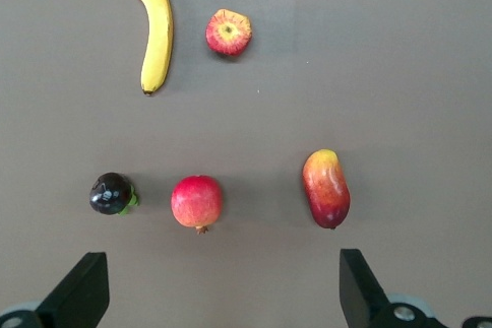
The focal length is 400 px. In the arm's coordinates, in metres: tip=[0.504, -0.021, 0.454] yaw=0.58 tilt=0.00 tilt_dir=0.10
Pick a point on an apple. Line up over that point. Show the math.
Apple: at (229, 31)
Spot straight below the gripper: (244, 124)
Offset right in the image ≈ -0.017 m
Offset up in the image ≈ 0.138 m
Image right, in the arm's axes = (cos(yaw), sin(yaw)) = (cos(0.58), sin(0.58)) = (0.836, 0.548)
Image up, in the arm's axes = (-sin(yaw), cos(yaw)) = (-0.548, 0.836)
Move = offset right × image right + offset up × image up = -0.017 × (0.836, 0.548) + 0.138 × (-0.548, 0.836) = (-0.090, 0.106) m
Goal = tip + move = (0.504, -0.021) + (-0.090, 0.106) = (0.414, 0.085) m
Length of the move = √((-0.090)² + 0.106²) = 0.139 m
Already lined up (within 0.02 m)? 0.139 ≥ 0.02, so no
